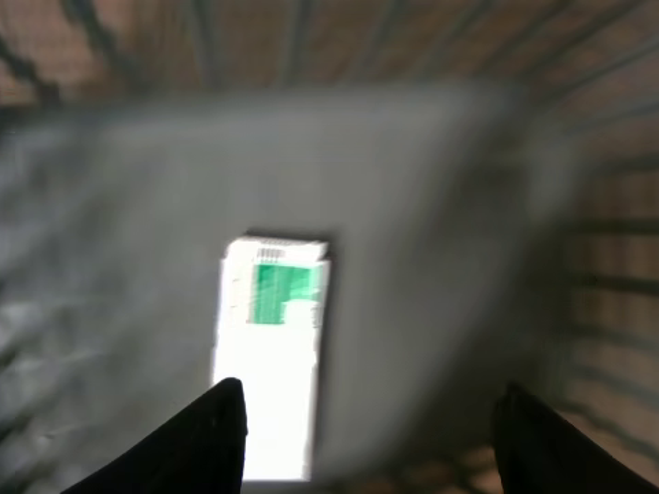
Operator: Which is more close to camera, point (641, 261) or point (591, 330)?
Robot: point (641, 261)
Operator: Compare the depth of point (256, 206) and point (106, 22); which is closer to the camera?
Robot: point (106, 22)
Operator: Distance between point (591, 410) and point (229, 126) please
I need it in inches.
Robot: 11.0
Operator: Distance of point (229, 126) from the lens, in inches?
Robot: 9.7
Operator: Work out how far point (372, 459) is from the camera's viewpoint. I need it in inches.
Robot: 10.7
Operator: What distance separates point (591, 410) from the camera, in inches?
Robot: 10.6
